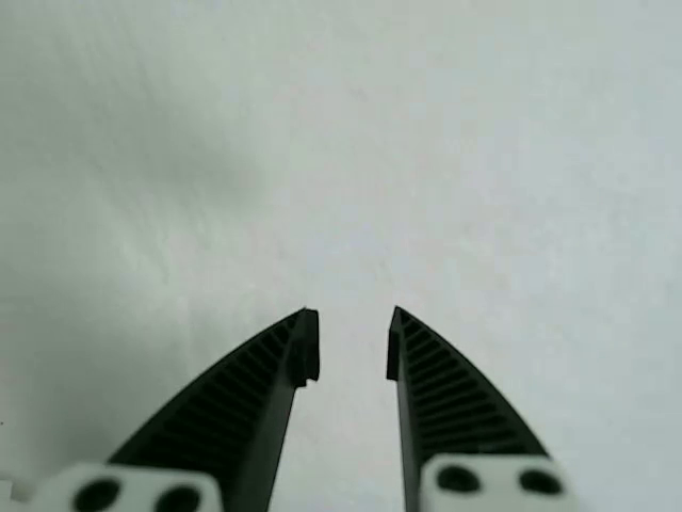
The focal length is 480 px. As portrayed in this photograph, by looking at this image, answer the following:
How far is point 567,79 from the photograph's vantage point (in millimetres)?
160

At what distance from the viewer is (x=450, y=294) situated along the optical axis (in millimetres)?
191

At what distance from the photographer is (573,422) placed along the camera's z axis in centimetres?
21.6

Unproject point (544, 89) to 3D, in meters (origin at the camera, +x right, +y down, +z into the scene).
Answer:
(0.068, -0.056, 0.162)

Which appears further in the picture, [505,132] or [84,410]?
[84,410]

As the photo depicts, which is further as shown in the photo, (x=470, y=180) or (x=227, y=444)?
(x=470, y=180)

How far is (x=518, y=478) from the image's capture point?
74mm

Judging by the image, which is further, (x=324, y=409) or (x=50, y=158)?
(x=324, y=409)

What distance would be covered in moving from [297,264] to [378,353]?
5.3 cm

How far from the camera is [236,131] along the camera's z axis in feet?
0.544

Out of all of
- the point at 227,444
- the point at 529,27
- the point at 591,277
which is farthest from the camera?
the point at 591,277

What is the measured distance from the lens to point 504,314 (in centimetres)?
19.5

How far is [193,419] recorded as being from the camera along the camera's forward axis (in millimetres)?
90

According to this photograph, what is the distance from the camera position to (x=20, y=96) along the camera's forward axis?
161 mm

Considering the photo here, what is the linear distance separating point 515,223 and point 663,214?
0.055 metres

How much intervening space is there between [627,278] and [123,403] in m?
0.215

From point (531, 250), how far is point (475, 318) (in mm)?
35

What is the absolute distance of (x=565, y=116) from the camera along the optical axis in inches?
6.50

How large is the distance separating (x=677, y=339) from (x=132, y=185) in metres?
0.224

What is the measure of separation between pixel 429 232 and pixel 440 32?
0.068m

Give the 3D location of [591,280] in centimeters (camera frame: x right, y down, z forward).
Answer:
(9.9, 0.9, 18.9)

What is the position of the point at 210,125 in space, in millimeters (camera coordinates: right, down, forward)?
(-44, -45, 165)

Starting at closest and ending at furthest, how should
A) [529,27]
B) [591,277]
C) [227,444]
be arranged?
[227,444], [529,27], [591,277]
